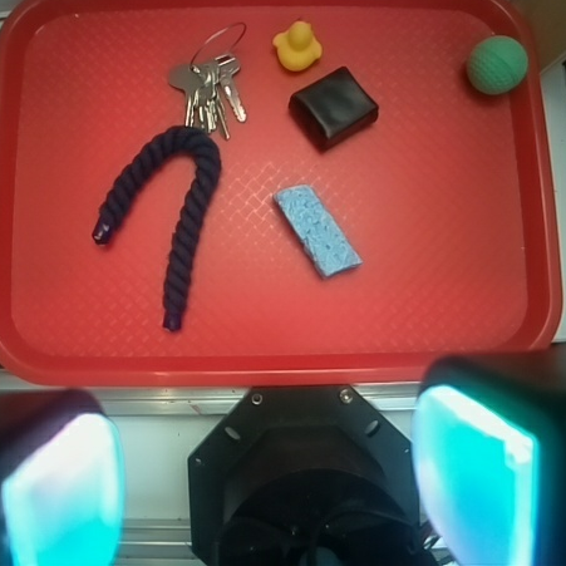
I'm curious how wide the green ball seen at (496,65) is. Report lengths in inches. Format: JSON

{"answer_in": 1.7}

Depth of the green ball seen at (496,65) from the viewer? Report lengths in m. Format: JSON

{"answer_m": 0.283}

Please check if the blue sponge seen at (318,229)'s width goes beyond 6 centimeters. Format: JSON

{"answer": false}

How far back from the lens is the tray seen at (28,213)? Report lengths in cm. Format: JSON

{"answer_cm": 29.5}

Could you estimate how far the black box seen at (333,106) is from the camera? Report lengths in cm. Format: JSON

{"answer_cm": 28.4}

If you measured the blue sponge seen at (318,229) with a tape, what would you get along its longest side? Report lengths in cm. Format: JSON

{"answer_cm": 6.7}

